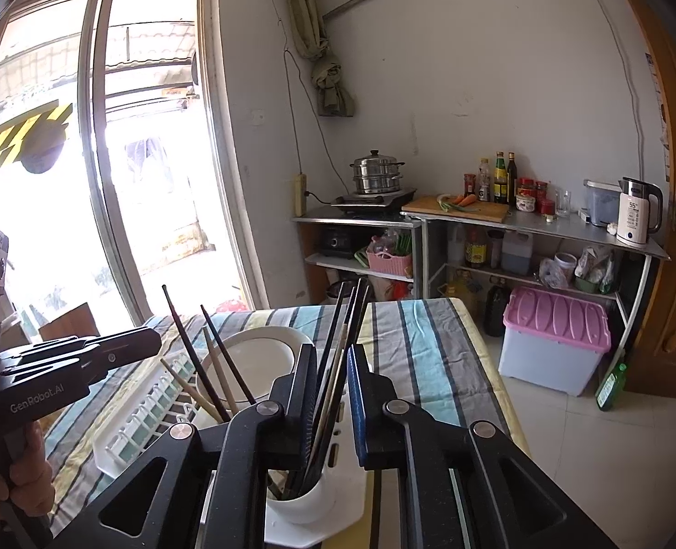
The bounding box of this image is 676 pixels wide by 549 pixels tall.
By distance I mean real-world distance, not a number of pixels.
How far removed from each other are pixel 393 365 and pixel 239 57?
60.84 inches

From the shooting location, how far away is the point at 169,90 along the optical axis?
222.0cm

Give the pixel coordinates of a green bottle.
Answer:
(611, 388)

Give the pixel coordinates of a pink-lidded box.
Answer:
[556, 323]

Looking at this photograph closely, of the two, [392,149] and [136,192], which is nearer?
[392,149]

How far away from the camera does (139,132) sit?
216.8 cm

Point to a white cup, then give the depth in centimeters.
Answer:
(299, 502), 16.9 centimeters

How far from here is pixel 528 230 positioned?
85.6cm

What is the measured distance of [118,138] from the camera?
1988 mm

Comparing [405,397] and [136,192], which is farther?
[136,192]

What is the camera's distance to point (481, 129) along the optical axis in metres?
1.19

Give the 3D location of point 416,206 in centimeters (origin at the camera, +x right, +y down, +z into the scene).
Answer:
(34.6, -30.0, 118.1)

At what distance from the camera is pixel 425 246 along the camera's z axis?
3.939 feet

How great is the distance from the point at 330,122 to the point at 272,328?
1.63 meters

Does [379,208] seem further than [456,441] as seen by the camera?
Yes

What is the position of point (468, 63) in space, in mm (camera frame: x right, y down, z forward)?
(696, -1115, 1055)

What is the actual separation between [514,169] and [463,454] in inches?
58.16

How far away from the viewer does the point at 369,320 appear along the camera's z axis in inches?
20.46

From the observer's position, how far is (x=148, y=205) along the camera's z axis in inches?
93.62

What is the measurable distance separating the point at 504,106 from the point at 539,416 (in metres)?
1.46
